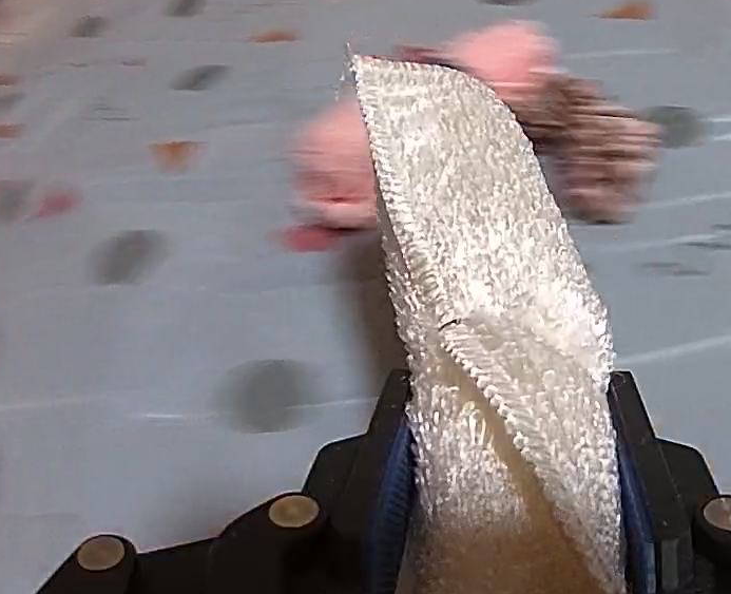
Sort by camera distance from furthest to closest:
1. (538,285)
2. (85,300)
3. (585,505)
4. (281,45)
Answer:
(281,45), (85,300), (538,285), (585,505)

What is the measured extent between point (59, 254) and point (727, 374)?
11.38 inches

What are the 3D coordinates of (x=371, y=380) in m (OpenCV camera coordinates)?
(0.002, 0.027, 0.212)

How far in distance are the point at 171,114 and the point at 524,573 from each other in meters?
0.347

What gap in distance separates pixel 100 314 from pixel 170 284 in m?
0.033

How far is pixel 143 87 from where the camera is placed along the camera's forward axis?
40.9 cm

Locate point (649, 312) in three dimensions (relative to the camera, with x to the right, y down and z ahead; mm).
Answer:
(93, 7, 200)

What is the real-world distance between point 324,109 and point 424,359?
0.249 metres

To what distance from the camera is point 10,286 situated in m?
0.293

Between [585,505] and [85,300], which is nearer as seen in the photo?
[585,505]

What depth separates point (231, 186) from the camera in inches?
11.79

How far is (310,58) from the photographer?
1.216 ft

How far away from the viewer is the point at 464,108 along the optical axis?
135 mm

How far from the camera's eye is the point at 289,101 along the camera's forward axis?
0.339 m

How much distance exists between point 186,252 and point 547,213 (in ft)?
0.621

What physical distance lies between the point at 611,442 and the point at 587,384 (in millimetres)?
10

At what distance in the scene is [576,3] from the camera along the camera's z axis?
1.132 feet

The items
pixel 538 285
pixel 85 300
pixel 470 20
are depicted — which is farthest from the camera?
pixel 470 20

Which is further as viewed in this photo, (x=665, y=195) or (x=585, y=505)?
(x=665, y=195)

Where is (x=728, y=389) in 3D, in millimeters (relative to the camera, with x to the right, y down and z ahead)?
(107, 31, 173)

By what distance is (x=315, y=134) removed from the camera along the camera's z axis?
0.853 feet

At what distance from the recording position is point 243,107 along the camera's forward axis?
0.348 metres

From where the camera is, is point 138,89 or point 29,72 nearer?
point 138,89
